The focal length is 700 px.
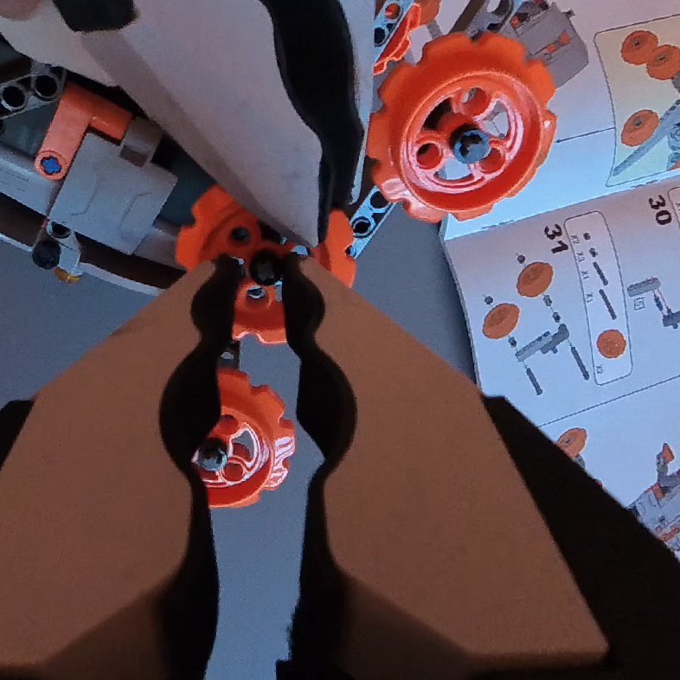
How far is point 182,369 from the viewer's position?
0.100 metres

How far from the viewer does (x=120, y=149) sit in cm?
15.8

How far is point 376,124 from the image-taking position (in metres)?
0.144

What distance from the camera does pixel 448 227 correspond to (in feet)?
0.891

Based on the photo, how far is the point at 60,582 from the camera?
0.225 feet

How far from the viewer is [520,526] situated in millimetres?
80

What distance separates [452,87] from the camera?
13.9 cm
